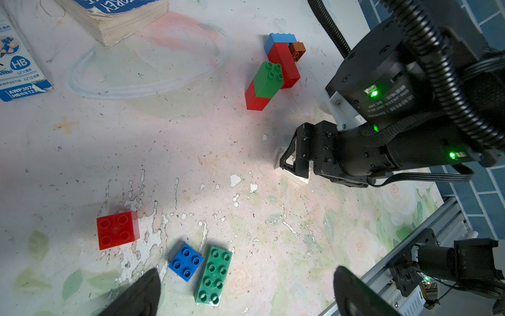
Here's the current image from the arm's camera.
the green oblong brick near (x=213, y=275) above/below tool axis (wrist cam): Down by 0.13m
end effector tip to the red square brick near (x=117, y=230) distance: 0.17m
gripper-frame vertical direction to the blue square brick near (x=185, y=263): Down
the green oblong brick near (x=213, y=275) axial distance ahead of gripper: 0.09m
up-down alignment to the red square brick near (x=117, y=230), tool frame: Down by 0.05m
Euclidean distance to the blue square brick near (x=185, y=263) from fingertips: 0.16m
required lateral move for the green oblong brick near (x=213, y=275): Left
